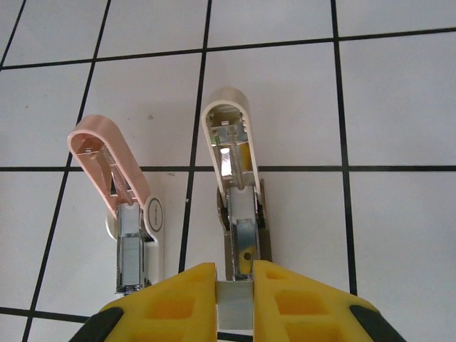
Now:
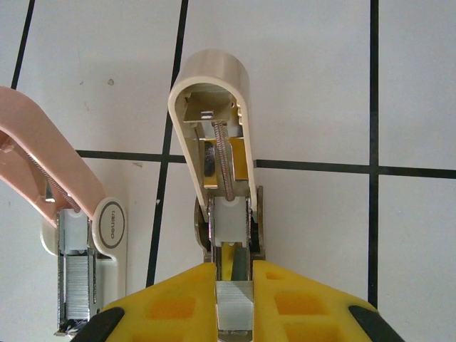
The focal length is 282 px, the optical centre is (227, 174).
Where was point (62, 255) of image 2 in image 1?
[119, 238]
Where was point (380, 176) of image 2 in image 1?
[350, 172]
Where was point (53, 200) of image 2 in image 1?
[116, 195]
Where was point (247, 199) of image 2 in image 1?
[253, 187]
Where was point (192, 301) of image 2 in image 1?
on the gripper
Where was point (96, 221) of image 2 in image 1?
[146, 210]
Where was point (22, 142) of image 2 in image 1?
[110, 147]
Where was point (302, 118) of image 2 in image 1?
[291, 135]
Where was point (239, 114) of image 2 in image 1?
[244, 125]
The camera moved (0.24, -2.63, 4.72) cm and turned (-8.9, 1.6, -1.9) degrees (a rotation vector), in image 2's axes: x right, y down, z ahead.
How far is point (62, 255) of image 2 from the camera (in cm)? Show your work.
Same point in image 1: (119, 238)
Lens distortion: small
Without the rotation = (119, 238) rotated by (8.9, -1.6, 1.9) degrees = (111, 190)
Shift in y = 190 − 255 = -65 px
Pixels from centre = 190 − 174 = 16 px
Depth = (focal length × move down − pixels from centre × move ahead) ÷ shift = (282 × (-2.63) − 16 × 4.72) ÷ (-65) = (-741.66 − 75.52) ÷ (-65) = -817.18 ÷ (-65) = 12.6 cm
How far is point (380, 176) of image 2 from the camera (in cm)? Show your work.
Same point in image 1: (350, 172)
Lens distortion: small
Without the rotation = (350, 172) rotated by (8.9, -1.6, 1.9) degrees = (343, 132)
Shift in y = 132 − 176 = -44 px
Pixels from centre = 132 − 174 = -42 px
Depth = (focal length × move down − pixels from centre × move ahead) ÷ shift = (282 × (-2.63) − (-42) × 4.72) ÷ (-44) = (-741.66 − (-198.24)) ÷ (-44) = -543.42 ÷ (-44) = 12.4 cm
